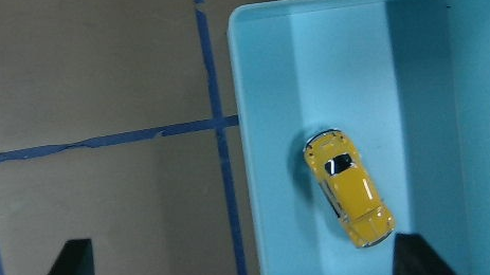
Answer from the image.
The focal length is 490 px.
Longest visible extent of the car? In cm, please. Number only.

11.8

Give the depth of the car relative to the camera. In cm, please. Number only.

45.8

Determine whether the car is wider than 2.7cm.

yes

